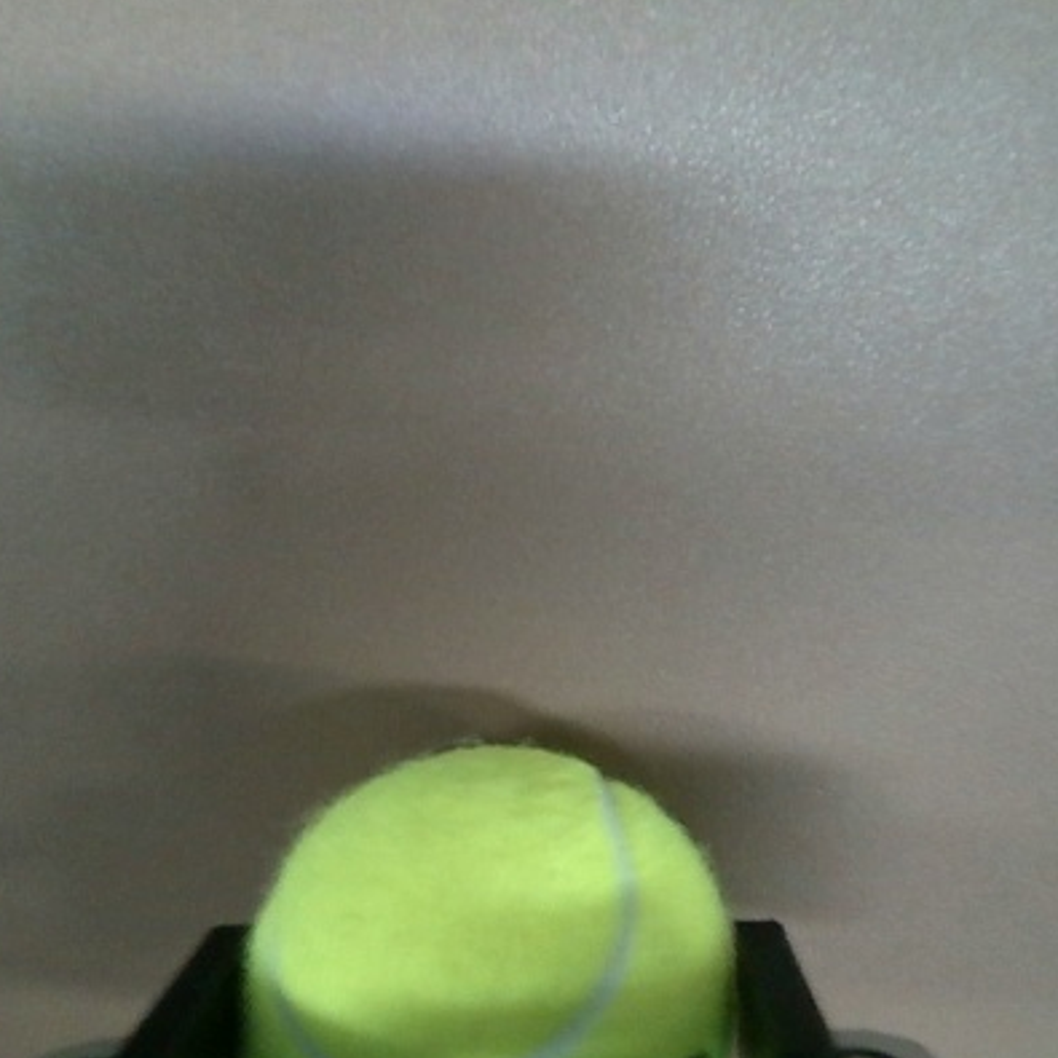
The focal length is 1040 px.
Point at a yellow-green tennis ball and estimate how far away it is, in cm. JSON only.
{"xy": [491, 970], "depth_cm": 12.3}
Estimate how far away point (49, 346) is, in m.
0.144
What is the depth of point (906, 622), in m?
0.160
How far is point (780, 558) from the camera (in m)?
0.156
